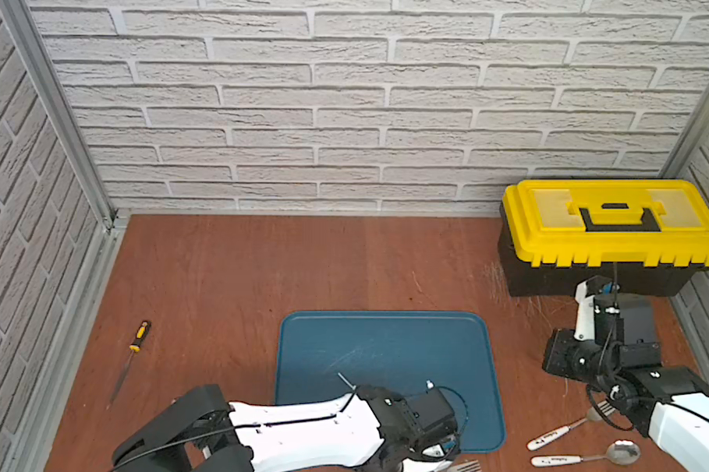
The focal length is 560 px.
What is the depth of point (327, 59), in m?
0.990
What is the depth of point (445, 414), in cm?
69.2
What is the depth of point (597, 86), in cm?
103.2
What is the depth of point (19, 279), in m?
0.949
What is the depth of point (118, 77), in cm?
101.5
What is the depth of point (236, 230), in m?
1.207
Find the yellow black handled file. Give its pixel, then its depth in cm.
(141, 333), 103.1 cm
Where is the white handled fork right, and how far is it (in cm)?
(534, 444), 90.2 cm
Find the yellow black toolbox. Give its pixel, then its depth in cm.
(556, 236), 97.2 cm
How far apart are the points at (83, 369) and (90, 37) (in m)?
0.573
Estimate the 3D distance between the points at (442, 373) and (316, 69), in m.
0.581
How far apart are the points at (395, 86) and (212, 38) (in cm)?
32.8
